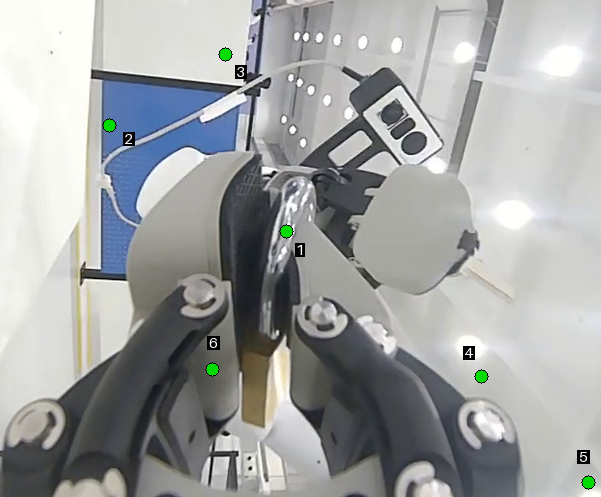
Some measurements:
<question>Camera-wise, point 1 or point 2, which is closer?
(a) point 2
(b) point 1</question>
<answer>(b) point 1</answer>
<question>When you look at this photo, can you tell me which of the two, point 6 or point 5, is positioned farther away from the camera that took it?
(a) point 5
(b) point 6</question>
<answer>(a) point 5</answer>
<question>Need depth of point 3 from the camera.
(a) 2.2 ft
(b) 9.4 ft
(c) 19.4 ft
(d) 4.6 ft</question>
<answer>(b) 9.4 ft</answer>
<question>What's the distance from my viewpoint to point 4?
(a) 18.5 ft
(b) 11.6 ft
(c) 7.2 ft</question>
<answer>(a) 18.5 ft</answer>
